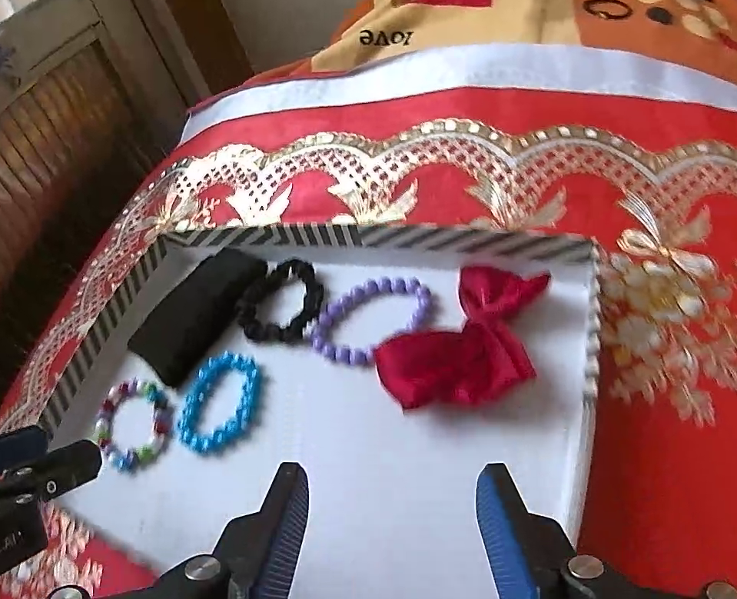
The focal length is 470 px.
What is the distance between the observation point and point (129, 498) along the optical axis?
0.245 m

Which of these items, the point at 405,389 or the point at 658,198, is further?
the point at 658,198

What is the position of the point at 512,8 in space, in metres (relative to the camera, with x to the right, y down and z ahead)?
(0.128, -0.274, 0.367)

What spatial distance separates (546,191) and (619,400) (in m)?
0.161

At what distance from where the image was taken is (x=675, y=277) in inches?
9.82

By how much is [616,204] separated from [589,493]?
0.201 meters

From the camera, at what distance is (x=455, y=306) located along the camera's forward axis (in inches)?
10.83

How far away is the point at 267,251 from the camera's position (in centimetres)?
34.0

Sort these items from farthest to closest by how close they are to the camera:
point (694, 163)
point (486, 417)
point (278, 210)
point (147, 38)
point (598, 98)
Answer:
1. point (147, 38)
2. point (278, 210)
3. point (598, 98)
4. point (694, 163)
5. point (486, 417)

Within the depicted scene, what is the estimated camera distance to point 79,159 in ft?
1.804

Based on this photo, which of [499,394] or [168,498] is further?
[168,498]

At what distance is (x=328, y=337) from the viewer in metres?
0.286

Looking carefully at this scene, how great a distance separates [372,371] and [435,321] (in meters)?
0.047

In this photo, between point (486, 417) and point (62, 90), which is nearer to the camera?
point (486, 417)

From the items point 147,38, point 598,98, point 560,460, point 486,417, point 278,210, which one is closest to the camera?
point 560,460

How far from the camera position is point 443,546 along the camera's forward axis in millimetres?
187

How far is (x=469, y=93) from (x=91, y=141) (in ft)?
1.698

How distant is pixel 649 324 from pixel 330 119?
1.015 feet

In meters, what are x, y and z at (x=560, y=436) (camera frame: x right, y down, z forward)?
(0.092, 0.063, 0.206)

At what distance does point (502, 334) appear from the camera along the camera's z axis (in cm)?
22.0

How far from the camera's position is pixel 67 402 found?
285 millimetres

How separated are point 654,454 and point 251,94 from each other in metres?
0.469

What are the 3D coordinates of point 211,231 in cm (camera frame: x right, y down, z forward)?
(-11.9, -5.4, 34.6)
